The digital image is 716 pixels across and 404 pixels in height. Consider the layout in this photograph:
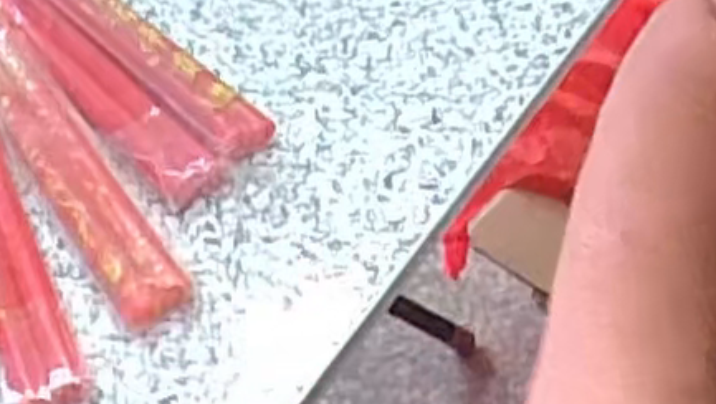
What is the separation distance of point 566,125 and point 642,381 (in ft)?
2.282

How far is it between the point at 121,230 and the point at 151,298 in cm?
5.0

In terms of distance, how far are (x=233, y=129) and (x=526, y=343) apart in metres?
0.729

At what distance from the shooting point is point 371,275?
598mm

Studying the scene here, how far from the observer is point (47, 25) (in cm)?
70.4

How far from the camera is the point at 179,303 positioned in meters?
0.583

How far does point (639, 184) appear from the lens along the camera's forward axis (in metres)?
0.341

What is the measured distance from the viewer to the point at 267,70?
2.280 ft

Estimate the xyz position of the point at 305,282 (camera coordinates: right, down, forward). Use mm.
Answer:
(-28, 42, 596)

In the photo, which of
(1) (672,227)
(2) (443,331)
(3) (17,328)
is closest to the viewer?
(1) (672,227)

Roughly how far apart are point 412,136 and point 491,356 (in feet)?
2.195

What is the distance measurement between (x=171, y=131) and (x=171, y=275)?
88mm

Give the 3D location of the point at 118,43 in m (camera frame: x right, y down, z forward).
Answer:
(-0.149, -0.098, 0.689)

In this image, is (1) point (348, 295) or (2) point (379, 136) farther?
(2) point (379, 136)

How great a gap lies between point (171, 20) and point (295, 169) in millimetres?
147

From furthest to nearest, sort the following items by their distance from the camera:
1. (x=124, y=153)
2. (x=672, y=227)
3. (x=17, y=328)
(x=124, y=153)
(x=17, y=328)
(x=672, y=227)

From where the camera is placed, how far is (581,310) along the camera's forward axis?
324 mm

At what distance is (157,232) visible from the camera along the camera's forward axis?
0.619m

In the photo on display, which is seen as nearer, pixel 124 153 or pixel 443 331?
pixel 124 153

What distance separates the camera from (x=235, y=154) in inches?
25.08

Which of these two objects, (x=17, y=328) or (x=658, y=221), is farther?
(x=17, y=328)

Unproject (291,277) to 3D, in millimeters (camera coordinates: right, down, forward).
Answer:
(-35, 40, 599)

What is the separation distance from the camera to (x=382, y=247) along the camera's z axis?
1.997ft
